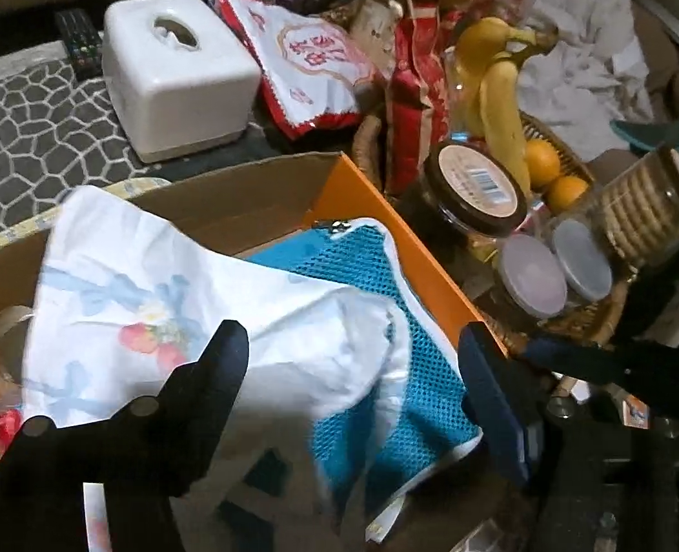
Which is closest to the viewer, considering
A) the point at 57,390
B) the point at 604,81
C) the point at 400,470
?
the point at 57,390

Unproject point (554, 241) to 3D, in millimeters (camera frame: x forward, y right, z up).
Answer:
(330, 198, 28)

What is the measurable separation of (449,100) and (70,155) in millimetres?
372

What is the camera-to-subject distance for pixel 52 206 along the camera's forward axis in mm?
262

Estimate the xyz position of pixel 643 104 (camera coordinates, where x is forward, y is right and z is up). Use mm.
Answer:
(951, 1019, 538)

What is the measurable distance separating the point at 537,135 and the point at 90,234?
1.942ft

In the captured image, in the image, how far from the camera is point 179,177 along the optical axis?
1.068 feet

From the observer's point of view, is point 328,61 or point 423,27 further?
point 328,61

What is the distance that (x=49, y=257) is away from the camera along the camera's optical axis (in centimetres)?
16.5

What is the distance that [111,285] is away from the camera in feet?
0.579

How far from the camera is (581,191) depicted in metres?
0.472

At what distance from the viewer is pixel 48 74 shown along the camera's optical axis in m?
0.322

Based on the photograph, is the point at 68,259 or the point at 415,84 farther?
the point at 415,84

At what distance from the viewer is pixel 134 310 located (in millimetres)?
177

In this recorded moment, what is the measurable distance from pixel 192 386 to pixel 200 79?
0.876 ft

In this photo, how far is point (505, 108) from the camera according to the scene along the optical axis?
363mm

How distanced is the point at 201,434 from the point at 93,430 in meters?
0.025

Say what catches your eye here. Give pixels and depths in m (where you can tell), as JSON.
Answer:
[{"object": "remote", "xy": [76, 36], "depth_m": 0.342}, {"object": "orange cardboard box", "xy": [388, 210], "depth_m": 0.258}, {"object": "white tissue box", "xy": [174, 67], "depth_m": 0.263}, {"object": "blue mesh pouch", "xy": [355, 261]}]
